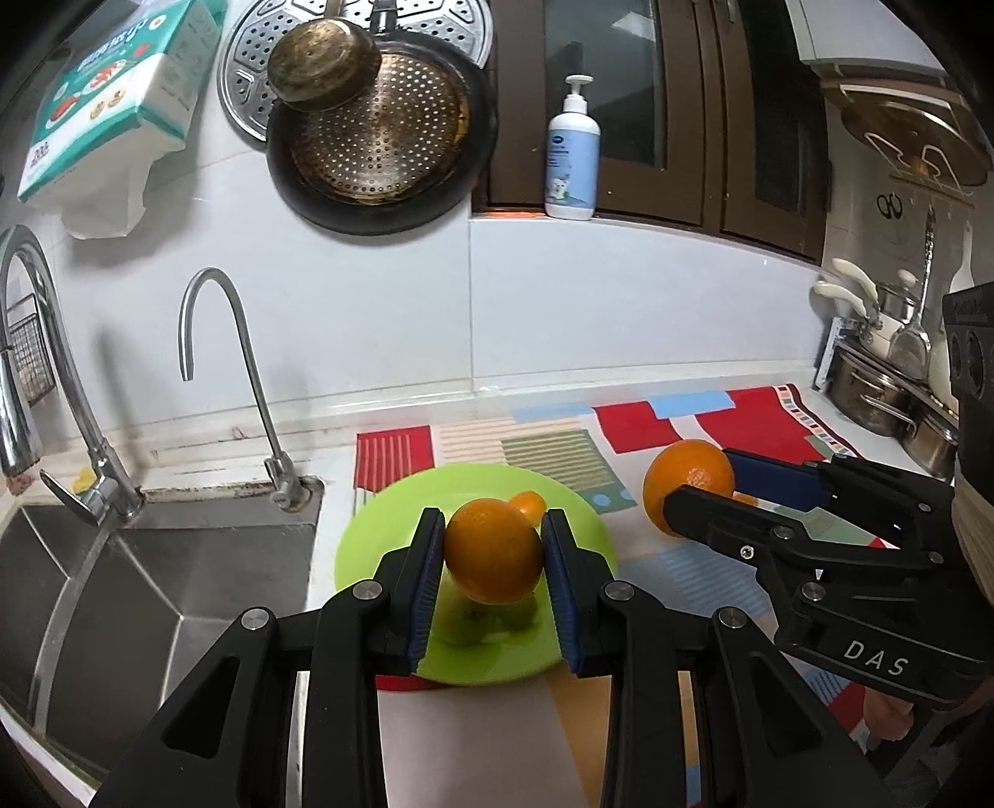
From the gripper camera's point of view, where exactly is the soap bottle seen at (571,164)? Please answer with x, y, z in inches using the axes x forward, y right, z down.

(13.8, 3.5, -11.4)

